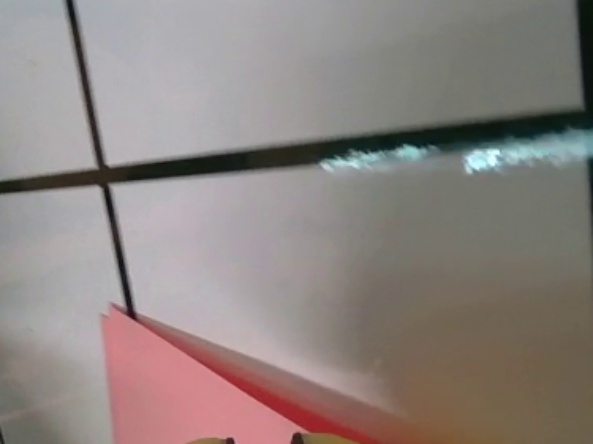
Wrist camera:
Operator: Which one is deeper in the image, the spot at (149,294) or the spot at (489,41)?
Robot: The spot at (149,294).
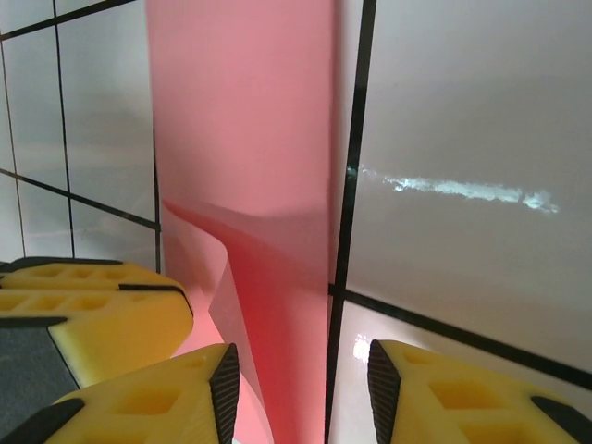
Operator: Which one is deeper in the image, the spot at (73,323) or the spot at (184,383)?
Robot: The spot at (73,323).
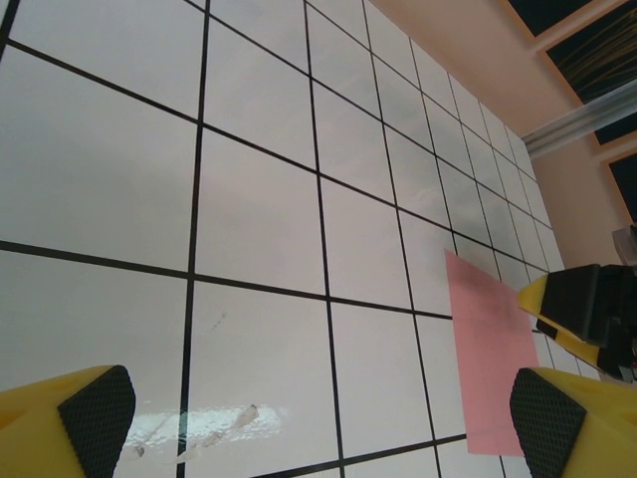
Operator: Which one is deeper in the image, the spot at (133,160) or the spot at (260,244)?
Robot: The spot at (260,244).
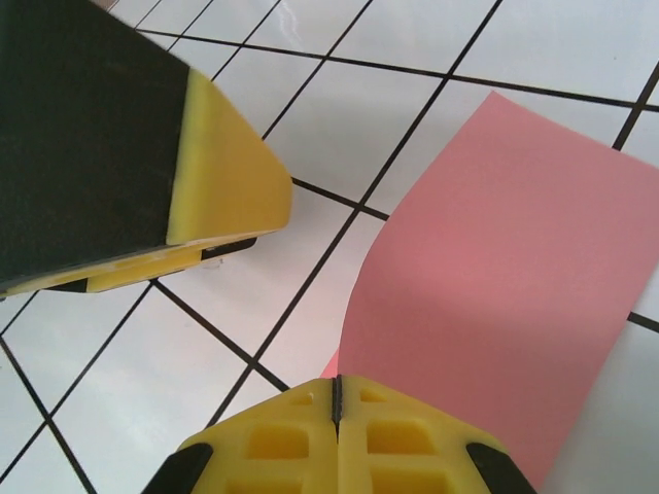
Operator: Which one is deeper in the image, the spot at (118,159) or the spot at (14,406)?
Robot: The spot at (14,406).
